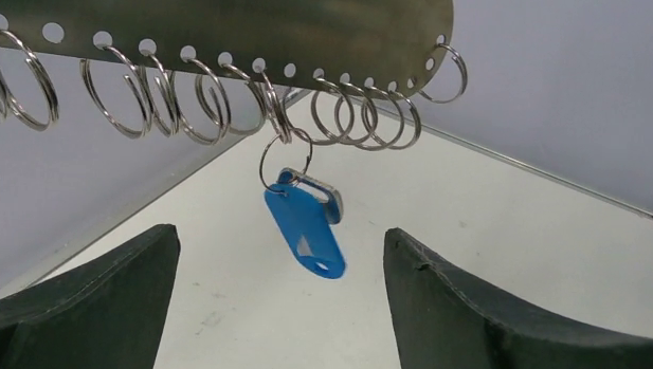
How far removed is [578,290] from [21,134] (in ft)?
2.282

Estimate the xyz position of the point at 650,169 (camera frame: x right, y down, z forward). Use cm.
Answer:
(50.0, -2.3, 73.9)

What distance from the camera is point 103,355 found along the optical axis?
9.0 cm

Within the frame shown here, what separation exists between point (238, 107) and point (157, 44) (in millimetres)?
720

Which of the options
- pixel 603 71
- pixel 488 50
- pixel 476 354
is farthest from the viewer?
pixel 488 50

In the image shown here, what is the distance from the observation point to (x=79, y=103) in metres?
0.536

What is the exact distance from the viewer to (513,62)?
0.766 m

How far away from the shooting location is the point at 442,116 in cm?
88.9

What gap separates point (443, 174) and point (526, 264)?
194mm

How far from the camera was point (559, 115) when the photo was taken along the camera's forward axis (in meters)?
0.771

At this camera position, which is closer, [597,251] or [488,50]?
[597,251]

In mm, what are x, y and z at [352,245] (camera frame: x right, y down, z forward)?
(35, 83, 624)

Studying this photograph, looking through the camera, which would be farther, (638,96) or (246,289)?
(638,96)

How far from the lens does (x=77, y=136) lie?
55.5 centimetres

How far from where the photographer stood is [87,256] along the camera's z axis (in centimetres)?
57.8

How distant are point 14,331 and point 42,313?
0.037 ft

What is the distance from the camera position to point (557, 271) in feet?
2.028

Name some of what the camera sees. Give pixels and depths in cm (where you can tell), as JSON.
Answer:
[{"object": "blue-headed key", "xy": [304, 231]}, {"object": "table", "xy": [526, 242], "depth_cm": 65.3}]
